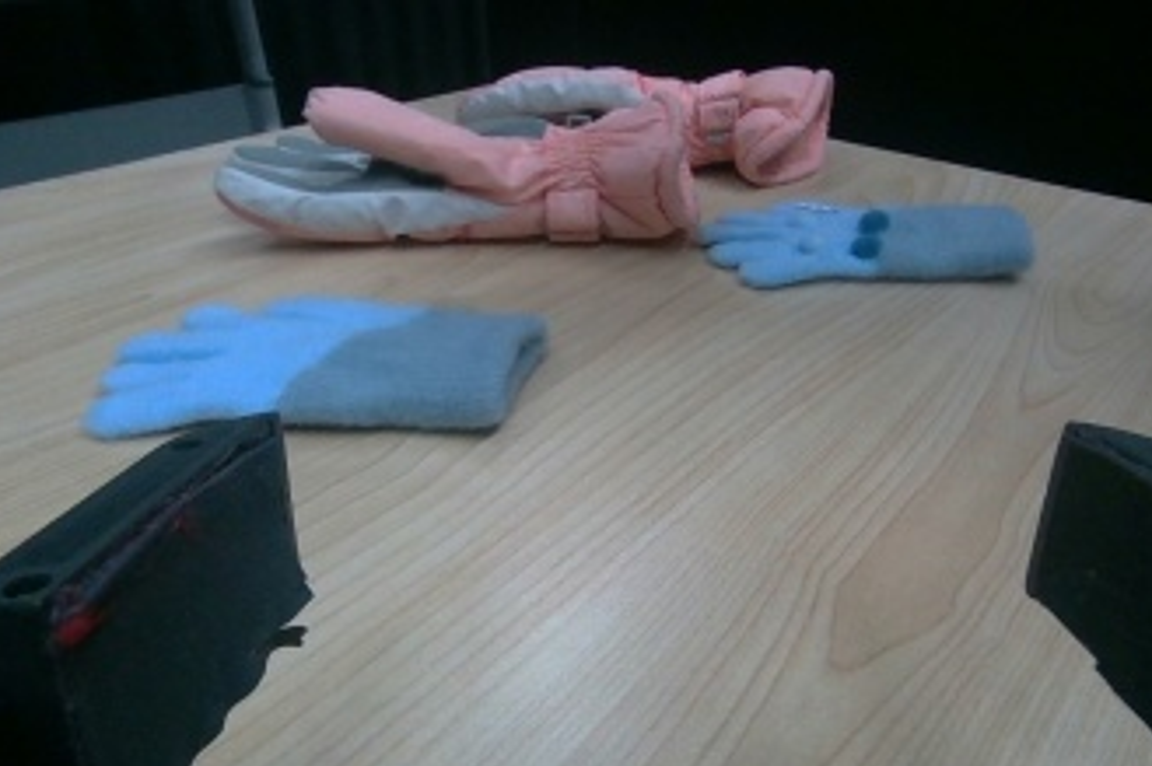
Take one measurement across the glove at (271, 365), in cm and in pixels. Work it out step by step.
True span: about 13.7 cm
Endpoints: (112, 369), (536, 360)
Span in the image = sqrt((536 - 112)^2 + (369 - 360)^2) = 424 px
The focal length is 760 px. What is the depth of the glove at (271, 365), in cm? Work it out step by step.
Distance from the camera = focal length * true span / span in the image = 760 * 13.7 / 424 = 24.6 cm
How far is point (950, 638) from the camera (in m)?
0.16
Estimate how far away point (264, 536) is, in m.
0.07
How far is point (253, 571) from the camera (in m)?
0.07
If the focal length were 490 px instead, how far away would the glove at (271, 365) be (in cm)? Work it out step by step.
Distance from the camera = focal length * true span / span in the image = 490 * 13.7 / 424 = 15.8 cm
